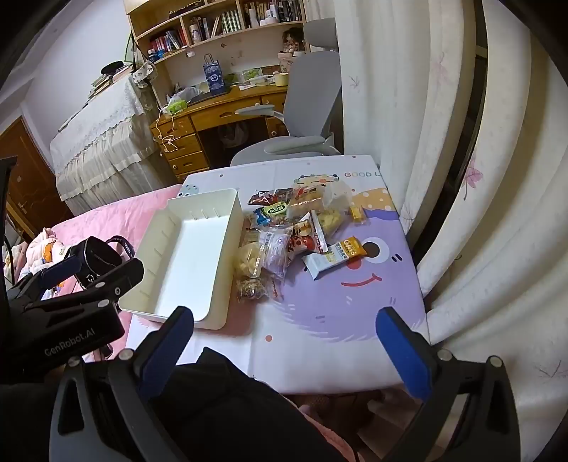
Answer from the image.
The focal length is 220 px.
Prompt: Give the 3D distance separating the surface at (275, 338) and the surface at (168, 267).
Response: 33.5 cm.

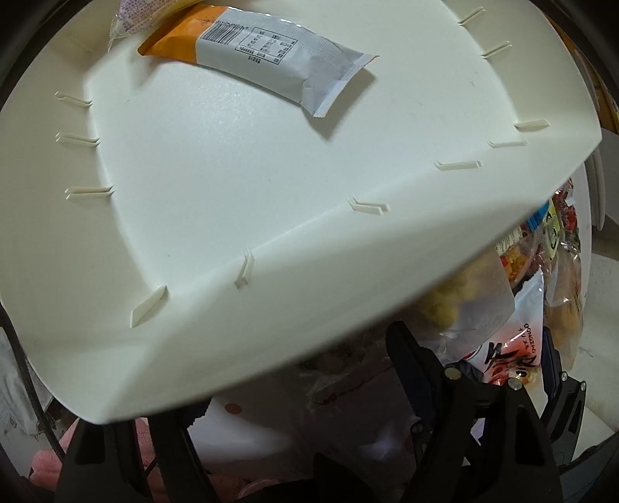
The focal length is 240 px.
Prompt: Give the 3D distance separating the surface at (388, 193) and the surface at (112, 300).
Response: 14.4 cm.

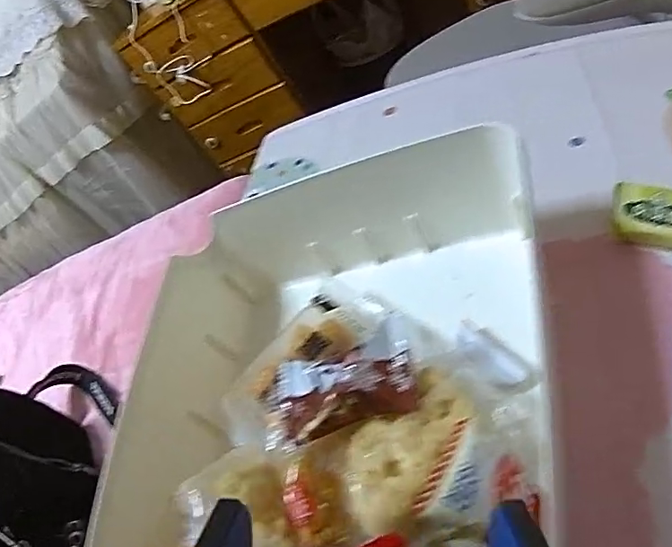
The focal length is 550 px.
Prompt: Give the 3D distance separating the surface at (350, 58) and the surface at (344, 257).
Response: 137.2 cm.

